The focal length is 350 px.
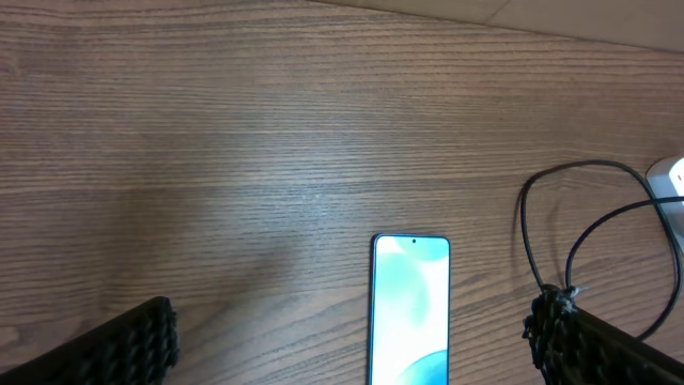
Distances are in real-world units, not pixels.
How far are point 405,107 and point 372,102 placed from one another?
3.4cm

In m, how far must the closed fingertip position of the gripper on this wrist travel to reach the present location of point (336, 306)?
0.208

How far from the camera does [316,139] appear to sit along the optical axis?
30.0 cm

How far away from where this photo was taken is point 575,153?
1.273 feet

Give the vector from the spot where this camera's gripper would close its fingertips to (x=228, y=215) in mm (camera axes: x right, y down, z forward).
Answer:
(-90, -16, 179)

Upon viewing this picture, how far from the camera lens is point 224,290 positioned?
269 millimetres

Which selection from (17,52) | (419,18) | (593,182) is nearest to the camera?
(17,52)

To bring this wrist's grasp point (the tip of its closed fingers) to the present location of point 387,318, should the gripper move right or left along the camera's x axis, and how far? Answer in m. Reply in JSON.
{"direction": "right", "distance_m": 0.039}

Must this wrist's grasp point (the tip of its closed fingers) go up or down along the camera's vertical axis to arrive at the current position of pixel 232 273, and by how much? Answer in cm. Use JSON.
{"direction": "down", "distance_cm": 2.9}

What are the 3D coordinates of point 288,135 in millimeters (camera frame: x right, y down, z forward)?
(-46, -49, 293)

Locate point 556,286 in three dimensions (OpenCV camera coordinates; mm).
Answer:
(225, 98, 364)

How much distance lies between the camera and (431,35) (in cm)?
34.3

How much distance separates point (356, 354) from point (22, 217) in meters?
0.267

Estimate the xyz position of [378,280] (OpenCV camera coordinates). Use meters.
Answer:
(0.031, 0.075, 0.298)

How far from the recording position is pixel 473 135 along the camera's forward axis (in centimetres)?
34.9

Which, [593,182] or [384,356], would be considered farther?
[593,182]

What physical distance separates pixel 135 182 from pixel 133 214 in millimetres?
24

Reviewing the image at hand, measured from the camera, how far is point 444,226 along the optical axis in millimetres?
330

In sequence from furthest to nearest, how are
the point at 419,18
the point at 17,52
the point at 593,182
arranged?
the point at 593,182 > the point at 419,18 > the point at 17,52

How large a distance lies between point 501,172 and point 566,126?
0.109 meters

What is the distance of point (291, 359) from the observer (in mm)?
279

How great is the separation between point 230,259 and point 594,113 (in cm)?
42.9

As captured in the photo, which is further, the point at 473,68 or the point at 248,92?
the point at 473,68

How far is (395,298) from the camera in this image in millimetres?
301

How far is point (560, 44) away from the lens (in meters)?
0.394

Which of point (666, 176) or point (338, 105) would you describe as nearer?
point (338, 105)

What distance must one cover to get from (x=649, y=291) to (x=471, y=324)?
249 millimetres
